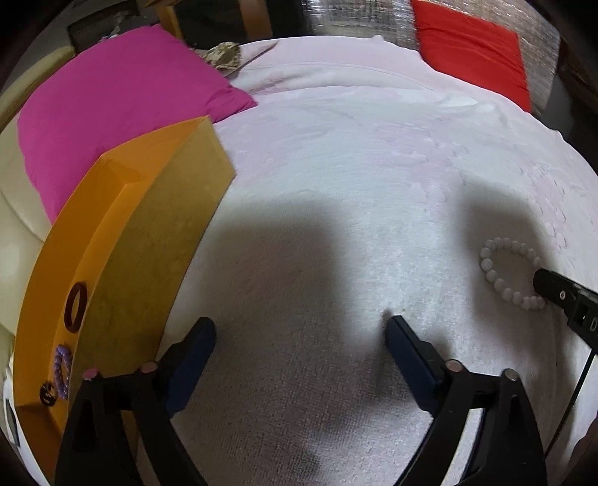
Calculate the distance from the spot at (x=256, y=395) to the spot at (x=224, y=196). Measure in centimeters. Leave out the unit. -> 14.6
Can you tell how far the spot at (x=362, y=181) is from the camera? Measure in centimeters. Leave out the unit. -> 16.2
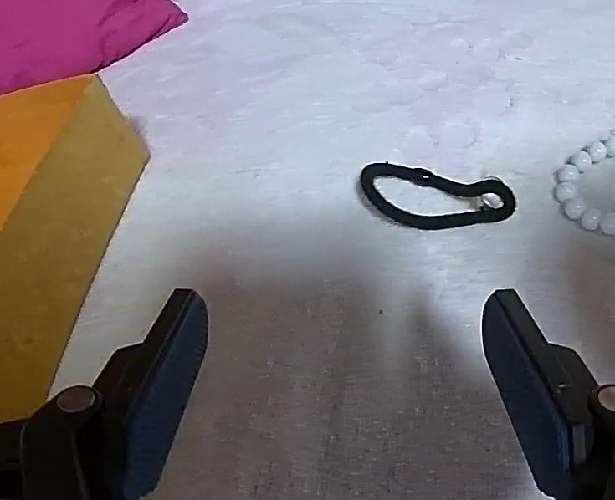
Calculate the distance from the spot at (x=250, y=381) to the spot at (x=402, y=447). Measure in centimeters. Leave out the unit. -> 6.0
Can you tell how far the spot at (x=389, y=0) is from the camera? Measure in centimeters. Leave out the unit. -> 33.3
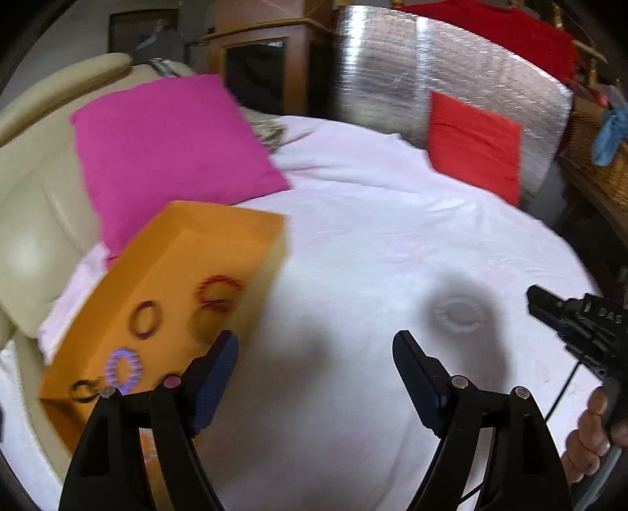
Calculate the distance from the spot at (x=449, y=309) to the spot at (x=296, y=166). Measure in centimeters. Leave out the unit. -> 45.2
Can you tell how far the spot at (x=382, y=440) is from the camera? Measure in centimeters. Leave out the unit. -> 17.4
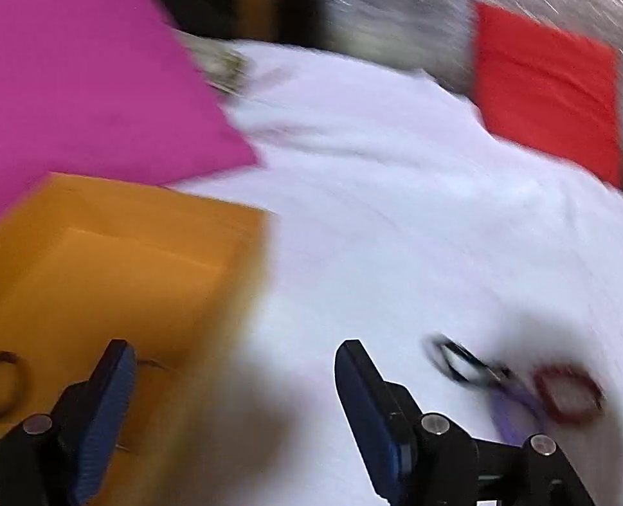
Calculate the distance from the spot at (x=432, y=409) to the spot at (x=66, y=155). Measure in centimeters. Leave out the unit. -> 34.6
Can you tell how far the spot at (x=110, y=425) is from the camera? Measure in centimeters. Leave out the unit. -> 7.8
